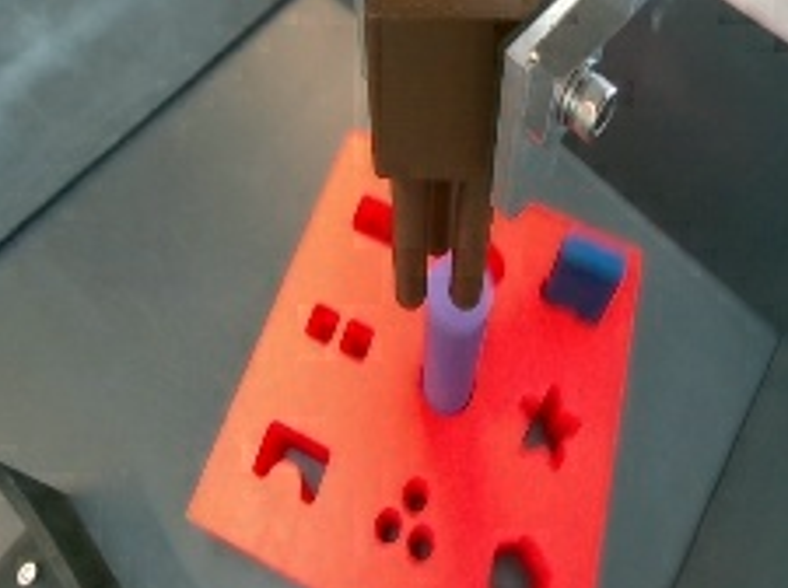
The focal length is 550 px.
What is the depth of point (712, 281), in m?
0.438
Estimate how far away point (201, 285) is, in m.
0.426
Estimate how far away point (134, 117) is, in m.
0.477
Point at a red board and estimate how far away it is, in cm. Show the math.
Pixel: (411, 516)
Edge pixels: (262, 341), (608, 485)
Span in pixels = √((608 − 262)² + (485 − 341)²) = 375 px
Physical span ≈ 22.7 cm
Distance = focal length × physical span / span in pixels = 550 × 22.7 / 375 = 33.3 cm
